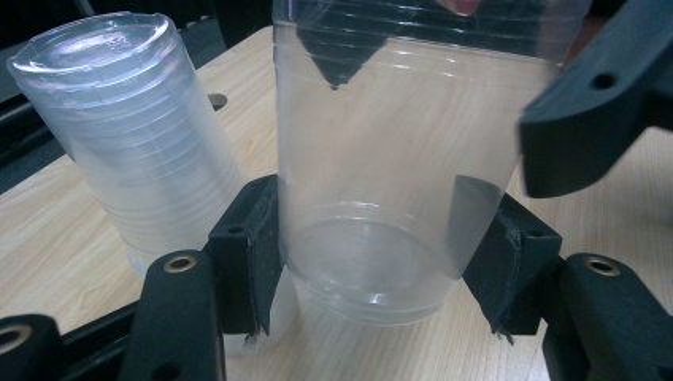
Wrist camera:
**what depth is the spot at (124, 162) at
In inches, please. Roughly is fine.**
5 inches

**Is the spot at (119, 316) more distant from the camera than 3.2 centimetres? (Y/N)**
Y

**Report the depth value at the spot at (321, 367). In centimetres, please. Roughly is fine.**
21 centimetres

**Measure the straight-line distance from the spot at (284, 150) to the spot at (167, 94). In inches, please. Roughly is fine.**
2 inches

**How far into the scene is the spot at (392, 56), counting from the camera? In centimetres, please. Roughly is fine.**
6 centimetres

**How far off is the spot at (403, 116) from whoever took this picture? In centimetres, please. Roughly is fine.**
7 centimetres

